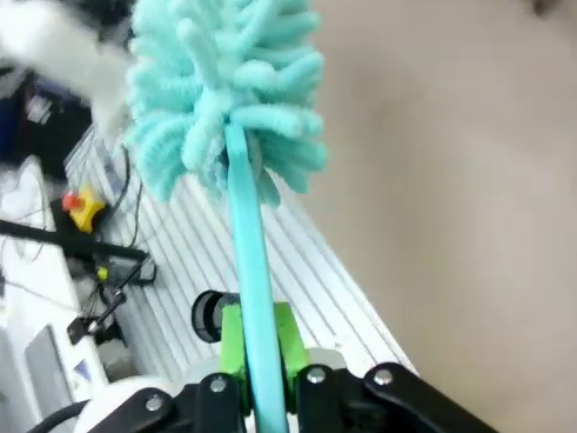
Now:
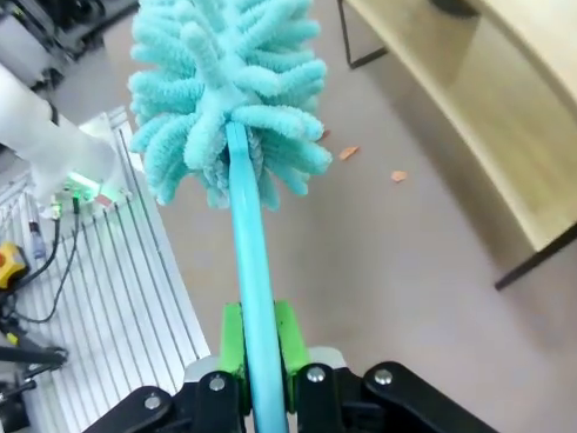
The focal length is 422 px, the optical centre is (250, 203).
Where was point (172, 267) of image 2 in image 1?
hidden
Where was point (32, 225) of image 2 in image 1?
[106, 168]
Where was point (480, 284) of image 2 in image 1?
[513, 20]
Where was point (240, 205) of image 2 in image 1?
moved
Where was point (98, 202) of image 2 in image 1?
hidden
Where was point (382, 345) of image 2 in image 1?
[438, 101]
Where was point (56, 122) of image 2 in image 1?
[102, 53]
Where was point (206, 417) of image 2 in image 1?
on the gripper
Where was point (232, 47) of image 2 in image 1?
moved
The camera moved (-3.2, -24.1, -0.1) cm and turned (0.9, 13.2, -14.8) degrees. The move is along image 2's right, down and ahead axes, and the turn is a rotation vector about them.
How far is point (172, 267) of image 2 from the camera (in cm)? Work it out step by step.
Match in image 1: hidden, so can't triangulate
Depth by eye ≈ 77.1 cm
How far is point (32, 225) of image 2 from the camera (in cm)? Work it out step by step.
Match in image 1: (106, 168)
Lens distortion: too large to triangulate
Depth by eye ≈ 89.7 cm
